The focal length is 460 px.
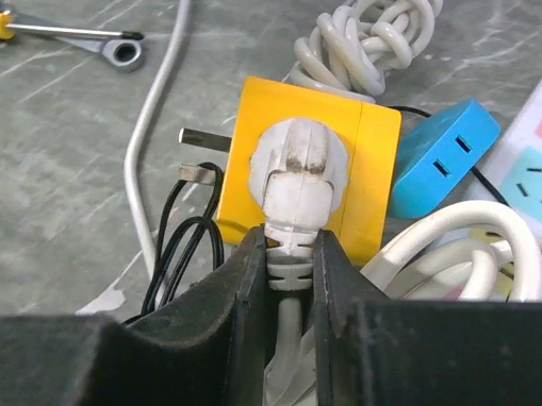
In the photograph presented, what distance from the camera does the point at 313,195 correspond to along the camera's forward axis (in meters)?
0.13

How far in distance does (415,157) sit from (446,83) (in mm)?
141

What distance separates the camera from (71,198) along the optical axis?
0.29 meters

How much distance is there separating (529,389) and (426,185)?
5.37 inches

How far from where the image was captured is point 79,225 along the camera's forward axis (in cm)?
28.4

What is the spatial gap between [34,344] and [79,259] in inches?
10.21

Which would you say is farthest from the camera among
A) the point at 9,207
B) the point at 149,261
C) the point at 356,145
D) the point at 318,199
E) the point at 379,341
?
the point at 9,207

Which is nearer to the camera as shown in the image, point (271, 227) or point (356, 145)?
point (271, 227)

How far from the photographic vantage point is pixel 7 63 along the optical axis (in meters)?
0.34

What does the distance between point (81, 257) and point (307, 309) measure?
0.613 feet

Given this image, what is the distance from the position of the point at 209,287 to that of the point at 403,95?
223 mm

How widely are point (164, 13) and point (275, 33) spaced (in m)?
0.09

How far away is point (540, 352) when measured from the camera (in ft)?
0.10

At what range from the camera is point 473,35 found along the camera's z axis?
0.29m

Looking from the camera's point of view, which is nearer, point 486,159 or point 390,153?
point 390,153

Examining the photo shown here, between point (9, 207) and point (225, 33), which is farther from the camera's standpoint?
point (225, 33)

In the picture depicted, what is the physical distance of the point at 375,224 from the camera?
0.515ft

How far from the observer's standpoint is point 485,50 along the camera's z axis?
0.28 m

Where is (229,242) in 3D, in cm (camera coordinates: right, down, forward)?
(-1.4, 1.3, 15.9)

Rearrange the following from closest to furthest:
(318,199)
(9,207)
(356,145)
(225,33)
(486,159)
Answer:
1. (318,199)
2. (356,145)
3. (486,159)
4. (9,207)
5. (225,33)

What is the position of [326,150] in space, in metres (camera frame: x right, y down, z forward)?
(0.016, -0.015, 0.132)

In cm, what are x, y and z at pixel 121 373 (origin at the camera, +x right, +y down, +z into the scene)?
(-1.3, 1.4, 4.1)

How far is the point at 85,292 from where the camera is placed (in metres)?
0.27
